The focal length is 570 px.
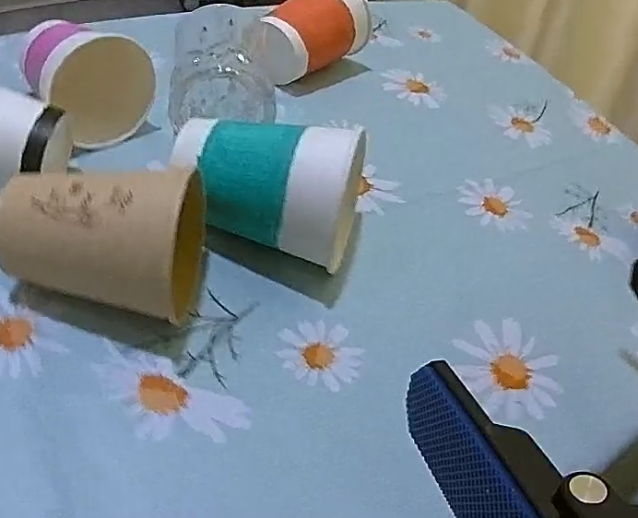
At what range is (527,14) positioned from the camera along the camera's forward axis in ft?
3.549

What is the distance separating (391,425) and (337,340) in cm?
5.1

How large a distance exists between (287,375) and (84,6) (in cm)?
151.8

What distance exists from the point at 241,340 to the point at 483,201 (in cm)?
20.5

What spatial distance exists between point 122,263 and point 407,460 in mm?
150

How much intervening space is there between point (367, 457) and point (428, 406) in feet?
0.450

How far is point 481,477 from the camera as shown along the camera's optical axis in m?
0.090

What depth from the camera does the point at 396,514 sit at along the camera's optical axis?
0.726 ft

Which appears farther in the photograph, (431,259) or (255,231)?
(431,259)

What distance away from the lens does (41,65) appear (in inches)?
12.21

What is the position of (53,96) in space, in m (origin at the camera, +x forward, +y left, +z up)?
(0.295, 0.152, 0.095)

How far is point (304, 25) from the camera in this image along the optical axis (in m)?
0.405

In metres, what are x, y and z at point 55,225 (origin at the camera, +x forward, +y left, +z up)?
(0.221, 0.110, 0.013)

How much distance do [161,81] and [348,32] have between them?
155 millimetres

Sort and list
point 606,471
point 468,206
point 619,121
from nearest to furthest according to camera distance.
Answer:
point 606,471, point 468,206, point 619,121

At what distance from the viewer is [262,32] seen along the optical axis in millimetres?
366

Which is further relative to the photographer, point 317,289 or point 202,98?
point 202,98

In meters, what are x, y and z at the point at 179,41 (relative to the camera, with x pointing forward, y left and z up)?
(0.341, 0.086, 0.140)

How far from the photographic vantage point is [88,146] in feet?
1.091

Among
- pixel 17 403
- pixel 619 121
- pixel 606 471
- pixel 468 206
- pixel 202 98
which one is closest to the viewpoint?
pixel 17 403

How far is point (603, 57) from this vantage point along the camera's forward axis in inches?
38.35

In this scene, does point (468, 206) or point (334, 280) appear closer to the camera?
point (334, 280)

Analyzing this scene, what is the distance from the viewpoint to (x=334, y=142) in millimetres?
267
